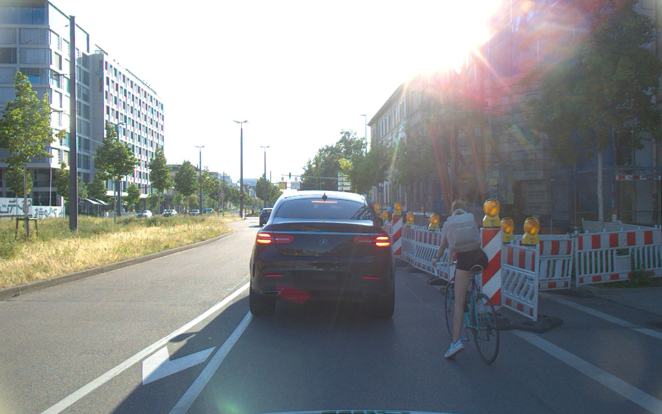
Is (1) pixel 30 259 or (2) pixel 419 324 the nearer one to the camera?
(2) pixel 419 324

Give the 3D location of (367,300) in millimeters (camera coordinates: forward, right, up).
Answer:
(7920, 436, -1315)

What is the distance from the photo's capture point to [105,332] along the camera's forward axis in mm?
6644

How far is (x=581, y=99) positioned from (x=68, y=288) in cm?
1075

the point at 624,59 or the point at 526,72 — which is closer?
the point at 624,59

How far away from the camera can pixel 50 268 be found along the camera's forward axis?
444 inches

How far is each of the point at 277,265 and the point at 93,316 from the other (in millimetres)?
2739

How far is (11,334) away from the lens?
21.5 ft

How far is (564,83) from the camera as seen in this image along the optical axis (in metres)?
12.9

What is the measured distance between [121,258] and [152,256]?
129 cm

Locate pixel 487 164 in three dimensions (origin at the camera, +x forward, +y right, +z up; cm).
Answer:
(1717, 466, 116)

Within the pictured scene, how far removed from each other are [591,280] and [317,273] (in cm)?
612

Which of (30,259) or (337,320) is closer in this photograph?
(337,320)

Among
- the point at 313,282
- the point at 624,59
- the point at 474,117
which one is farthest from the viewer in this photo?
the point at 474,117

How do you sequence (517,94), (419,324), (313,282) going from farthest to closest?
(517,94) > (419,324) > (313,282)

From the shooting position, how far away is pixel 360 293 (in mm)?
6933

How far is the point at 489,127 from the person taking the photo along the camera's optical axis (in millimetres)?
17144

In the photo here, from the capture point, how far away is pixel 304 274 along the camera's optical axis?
6.83 m

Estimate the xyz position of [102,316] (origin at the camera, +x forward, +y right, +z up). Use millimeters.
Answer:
(7636, -3205, -1469)

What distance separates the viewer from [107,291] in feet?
32.3

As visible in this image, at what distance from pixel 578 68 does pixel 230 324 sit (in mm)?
8781

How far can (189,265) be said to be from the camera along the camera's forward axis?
46.8 ft

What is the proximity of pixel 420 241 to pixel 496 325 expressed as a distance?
7.64m
